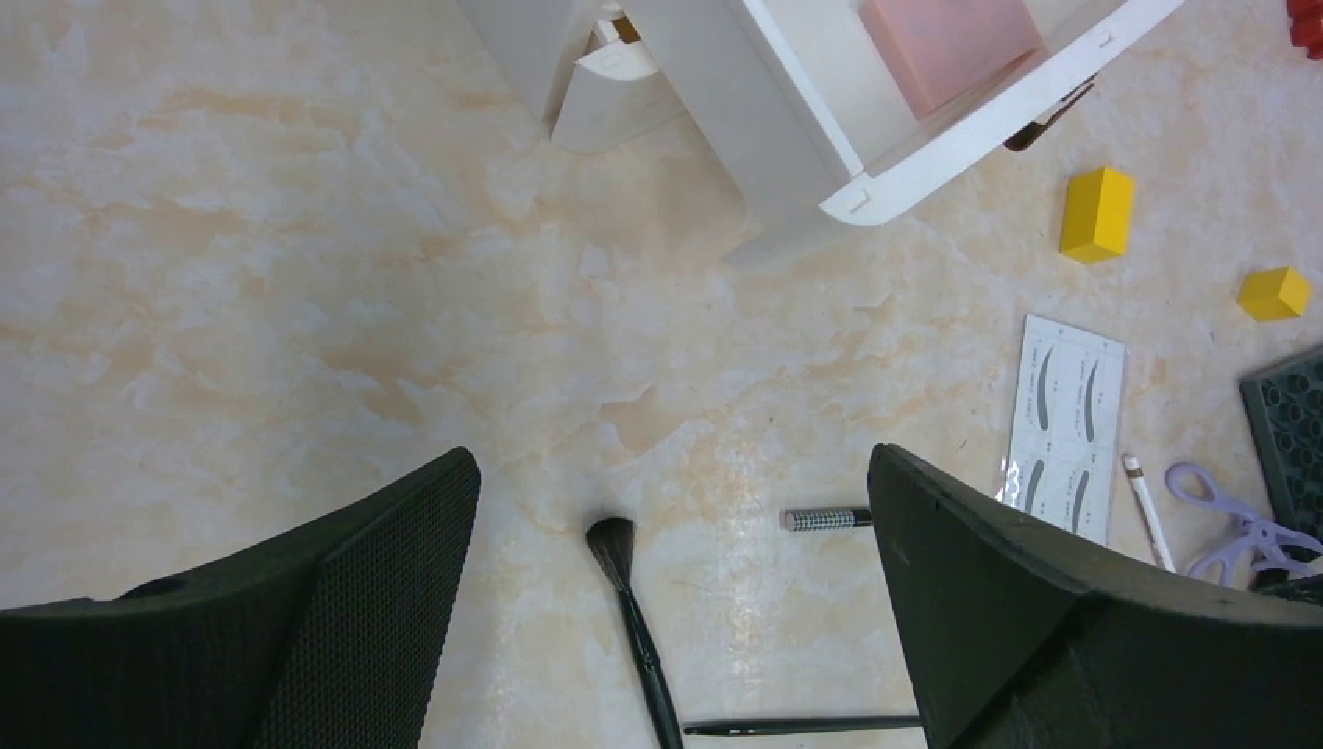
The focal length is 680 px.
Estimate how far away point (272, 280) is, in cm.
28.3
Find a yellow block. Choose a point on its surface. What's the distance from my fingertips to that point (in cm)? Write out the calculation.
Where the fingertips would meet: at (672, 462), depth ≈ 14.9 cm
Yellow block: at (1100, 194), depth ≈ 39.8 cm
Forward = object depth - fingertip depth = 39.8 - 14.9 = 24.9 cm
Right of the fingertips ≈ 25.6 cm
Down from the fingertips ≈ -12.7 cm
Total distance = sqrt(forward^2 + right^2 + down^2) = sqrt(24.9^2 + 25.6^2 + (-12.7)^2) = 37.9 cm
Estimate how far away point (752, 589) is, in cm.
33.9
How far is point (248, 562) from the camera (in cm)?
8.5
